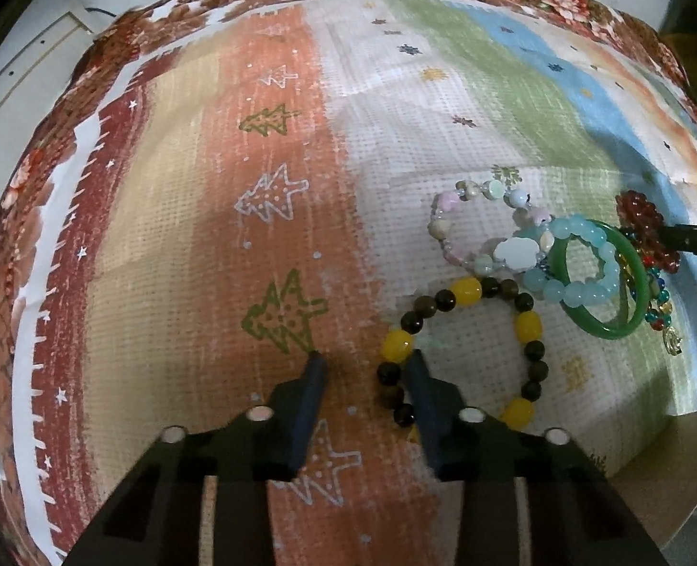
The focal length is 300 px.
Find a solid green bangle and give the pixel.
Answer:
(640, 285)

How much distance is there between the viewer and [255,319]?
0.417ft

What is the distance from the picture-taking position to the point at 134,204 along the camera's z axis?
0.164 metres

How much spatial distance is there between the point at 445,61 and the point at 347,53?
90 millimetres

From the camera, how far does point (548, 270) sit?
12.8 centimetres

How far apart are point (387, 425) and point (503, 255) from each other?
95 millimetres

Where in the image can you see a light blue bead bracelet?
[576,266]

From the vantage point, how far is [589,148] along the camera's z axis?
0.530ft

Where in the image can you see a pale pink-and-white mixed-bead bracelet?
(475, 227)

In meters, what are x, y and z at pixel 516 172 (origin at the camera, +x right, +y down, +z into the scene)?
(0.101, -0.068, 0.149)

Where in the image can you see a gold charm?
(662, 309)

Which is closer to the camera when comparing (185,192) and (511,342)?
(511,342)

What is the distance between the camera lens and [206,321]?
0.420ft

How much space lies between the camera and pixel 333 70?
19.8 centimetres

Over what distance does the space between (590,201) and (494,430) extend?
173mm

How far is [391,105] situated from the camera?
176mm

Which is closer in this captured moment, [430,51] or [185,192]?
[185,192]

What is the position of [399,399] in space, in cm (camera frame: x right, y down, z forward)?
(1.9, 4.6, 10.7)

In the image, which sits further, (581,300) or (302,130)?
(302,130)

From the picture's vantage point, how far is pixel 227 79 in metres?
0.206

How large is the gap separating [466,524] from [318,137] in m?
0.191
